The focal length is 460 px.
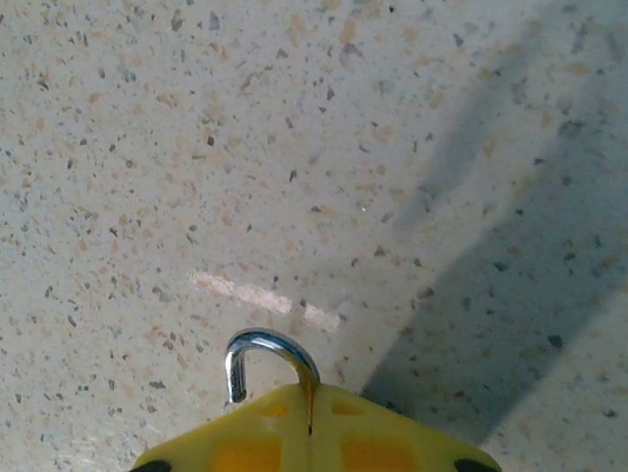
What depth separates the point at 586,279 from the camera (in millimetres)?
85

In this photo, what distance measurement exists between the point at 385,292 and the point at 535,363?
0.107ft

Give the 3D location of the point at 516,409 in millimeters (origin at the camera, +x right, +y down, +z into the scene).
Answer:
(42, 36, 95)

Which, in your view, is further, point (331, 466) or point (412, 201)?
point (412, 201)

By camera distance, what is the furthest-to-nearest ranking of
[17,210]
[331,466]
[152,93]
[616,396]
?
[17,210], [152,93], [616,396], [331,466]

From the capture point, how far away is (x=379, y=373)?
10.5 centimetres

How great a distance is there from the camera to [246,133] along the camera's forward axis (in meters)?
0.104

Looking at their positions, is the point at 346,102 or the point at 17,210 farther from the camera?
the point at 17,210

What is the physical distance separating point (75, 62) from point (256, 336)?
0.084 m

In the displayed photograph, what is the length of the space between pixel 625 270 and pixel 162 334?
10.9 centimetres

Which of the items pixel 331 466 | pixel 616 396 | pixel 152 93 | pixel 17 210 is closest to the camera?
pixel 331 466

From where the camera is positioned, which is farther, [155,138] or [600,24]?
[155,138]

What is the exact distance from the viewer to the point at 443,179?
9.1 centimetres

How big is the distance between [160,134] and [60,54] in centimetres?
3.7

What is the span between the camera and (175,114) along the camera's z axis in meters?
0.109

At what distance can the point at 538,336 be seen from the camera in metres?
0.091

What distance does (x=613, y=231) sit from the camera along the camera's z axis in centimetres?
8.2

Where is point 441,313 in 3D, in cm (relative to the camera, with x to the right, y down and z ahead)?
(2.7, 1.6, 9.6)

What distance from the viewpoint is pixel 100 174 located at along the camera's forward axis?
0.398 ft

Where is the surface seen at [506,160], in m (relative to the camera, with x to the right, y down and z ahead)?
(0.036, -0.014, 0.086)

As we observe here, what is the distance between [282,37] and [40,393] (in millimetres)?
140

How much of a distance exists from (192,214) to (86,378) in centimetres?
7.0

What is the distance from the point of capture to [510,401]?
9.5 cm
